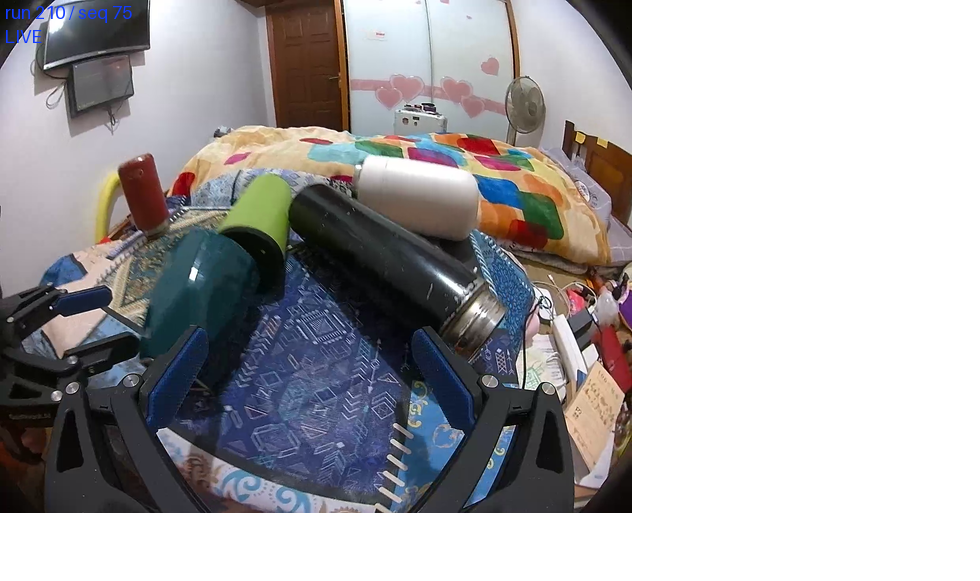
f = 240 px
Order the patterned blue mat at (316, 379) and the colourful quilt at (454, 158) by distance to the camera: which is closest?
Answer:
the patterned blue mat
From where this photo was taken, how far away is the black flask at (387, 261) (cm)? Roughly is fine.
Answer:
14 centimeters
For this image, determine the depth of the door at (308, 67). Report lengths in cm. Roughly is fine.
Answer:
201 centimeters
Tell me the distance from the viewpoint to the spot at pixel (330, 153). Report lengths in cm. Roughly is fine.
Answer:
56 centimeters
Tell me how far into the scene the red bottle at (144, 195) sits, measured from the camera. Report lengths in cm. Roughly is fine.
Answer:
28 centimeters
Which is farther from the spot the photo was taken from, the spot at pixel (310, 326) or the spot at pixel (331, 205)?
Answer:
the spot at pixel (331, 205)
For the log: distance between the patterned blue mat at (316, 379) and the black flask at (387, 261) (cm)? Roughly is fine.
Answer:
9 centimeters
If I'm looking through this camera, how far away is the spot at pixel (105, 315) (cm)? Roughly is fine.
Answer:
19 centimeters
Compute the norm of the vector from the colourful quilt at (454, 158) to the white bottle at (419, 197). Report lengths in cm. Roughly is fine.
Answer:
61 centimeters
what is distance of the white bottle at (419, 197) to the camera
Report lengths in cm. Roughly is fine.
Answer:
22 centimeters
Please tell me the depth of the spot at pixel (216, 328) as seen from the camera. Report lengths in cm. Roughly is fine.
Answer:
13 centimeters
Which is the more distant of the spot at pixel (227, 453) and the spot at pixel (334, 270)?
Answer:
the spot at pixel (334, 270)
